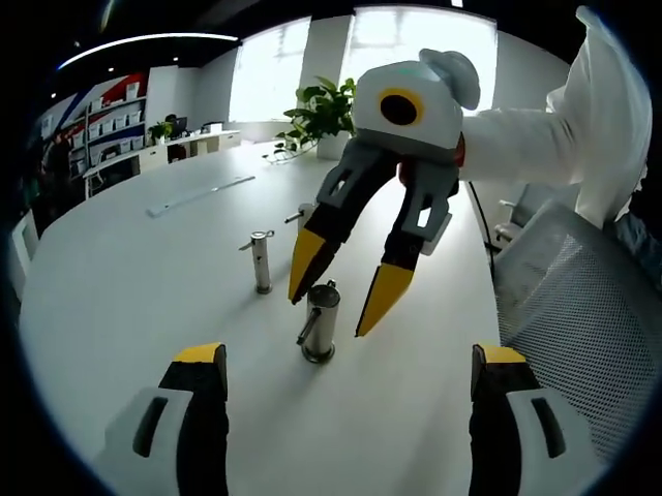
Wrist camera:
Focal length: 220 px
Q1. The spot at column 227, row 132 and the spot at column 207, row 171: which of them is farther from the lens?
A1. The spot at column 227, row 132

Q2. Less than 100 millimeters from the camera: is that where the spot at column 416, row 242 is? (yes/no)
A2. No

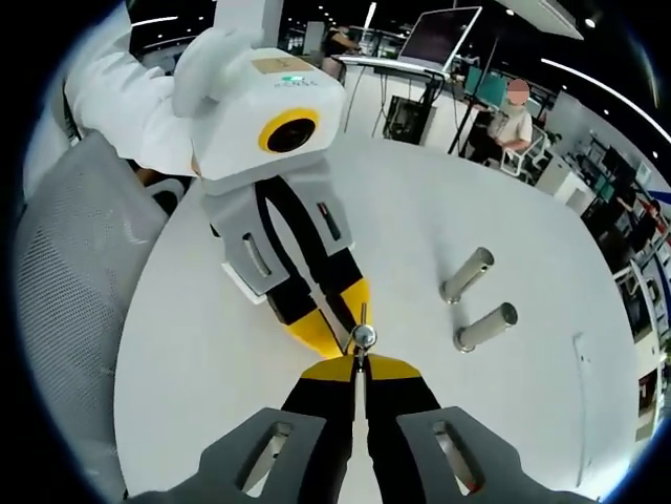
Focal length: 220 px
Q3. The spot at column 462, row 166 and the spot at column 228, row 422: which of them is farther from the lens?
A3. The spot at column 462, row 166

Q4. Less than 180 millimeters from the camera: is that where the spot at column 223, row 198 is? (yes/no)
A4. Yes

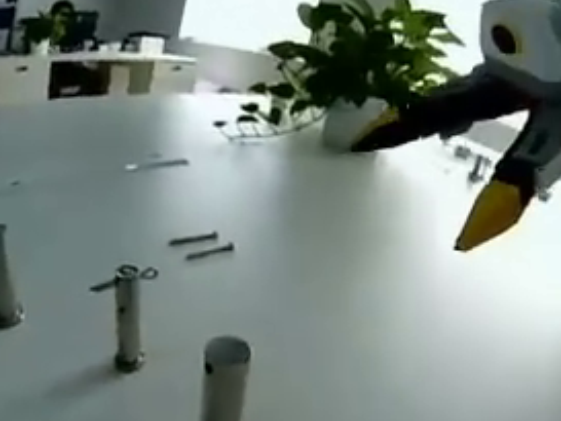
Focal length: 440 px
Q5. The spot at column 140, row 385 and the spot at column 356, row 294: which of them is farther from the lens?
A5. The spot at column 356, row 294

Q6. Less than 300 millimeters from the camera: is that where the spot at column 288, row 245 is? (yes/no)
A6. No

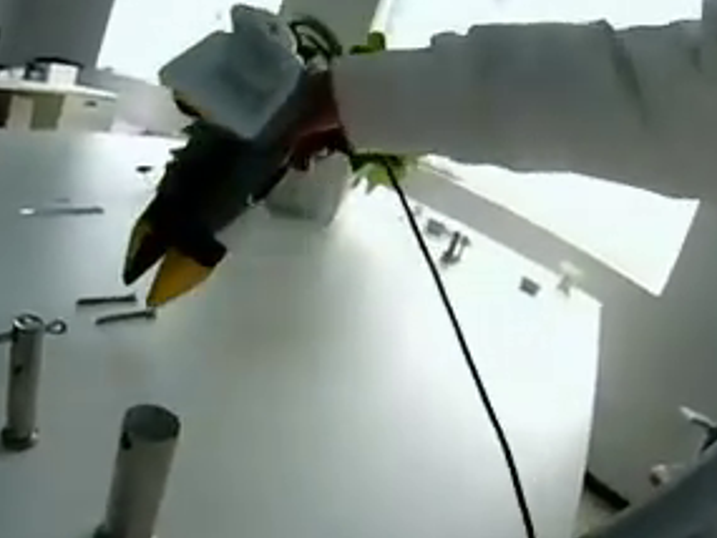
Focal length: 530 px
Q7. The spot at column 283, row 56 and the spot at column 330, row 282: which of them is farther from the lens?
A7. The spot at column 330, row 282

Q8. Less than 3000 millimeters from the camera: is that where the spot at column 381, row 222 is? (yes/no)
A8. Yes

